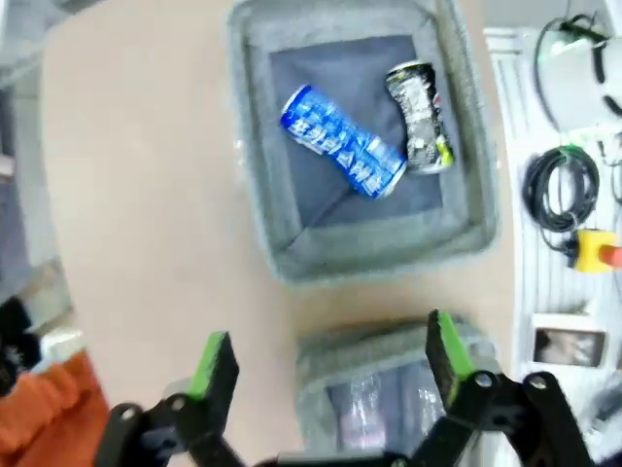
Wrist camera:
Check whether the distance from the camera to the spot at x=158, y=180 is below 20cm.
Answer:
No
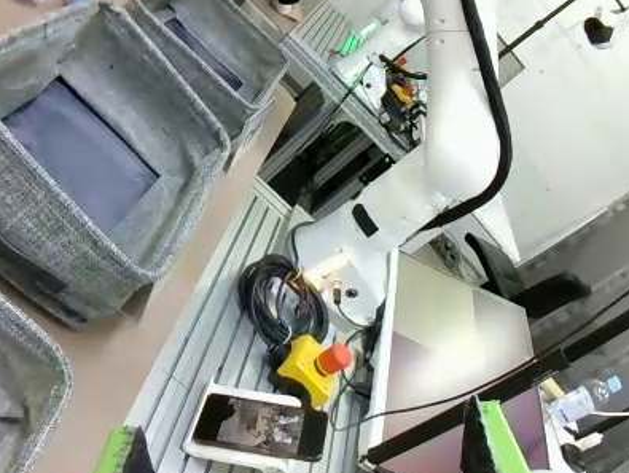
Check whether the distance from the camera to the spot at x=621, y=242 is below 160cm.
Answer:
No
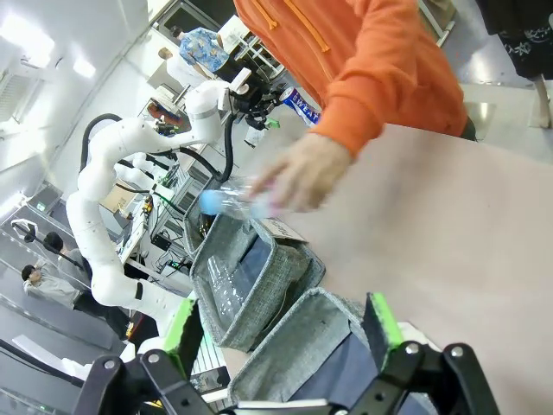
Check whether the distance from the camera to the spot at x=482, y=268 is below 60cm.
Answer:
Yes
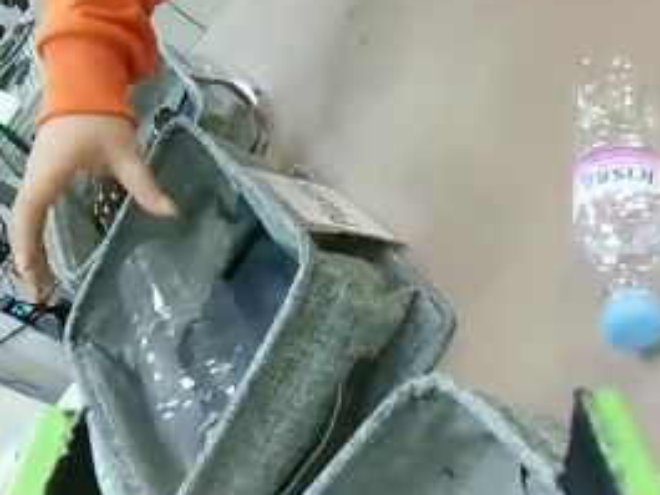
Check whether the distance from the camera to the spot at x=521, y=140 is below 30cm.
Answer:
No
